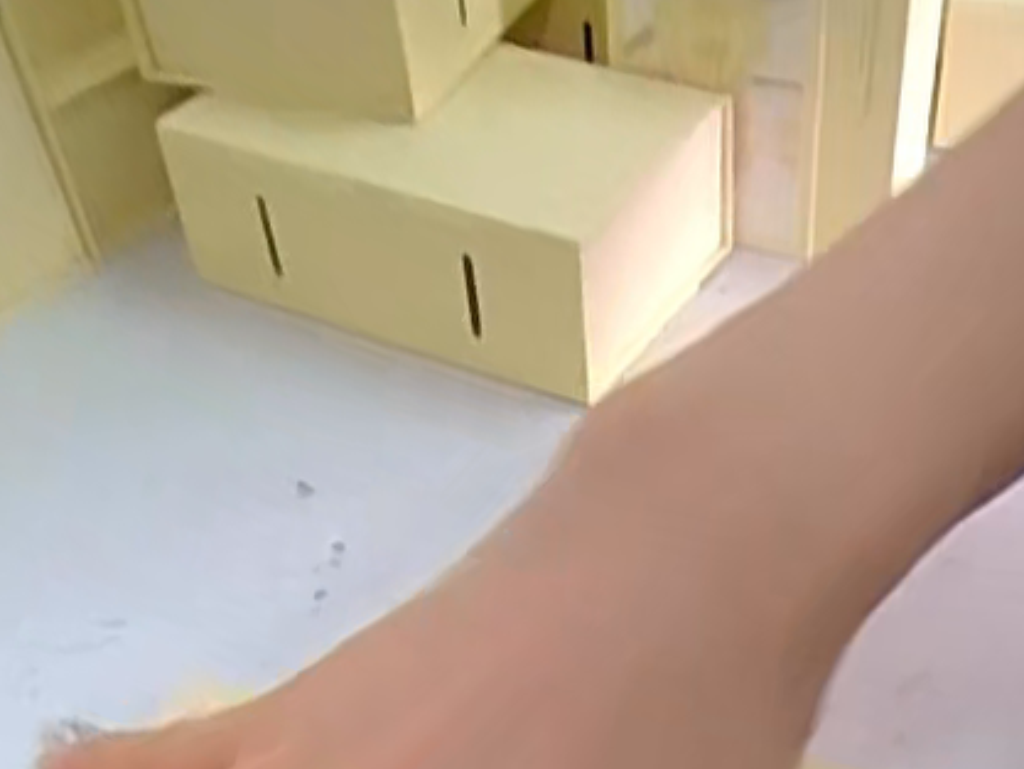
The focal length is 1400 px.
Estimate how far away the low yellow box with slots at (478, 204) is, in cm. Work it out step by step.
Edge pixels: (158, 120), (724, 256)
Physical span ≈ 19.3 cm
Span in pixels = √((724 - 158)² + (256 - 120)²) = 582 px
Depth = focal length × physical span / span in pixels = 1400 × 19.3 / 582 = 46.4 cm
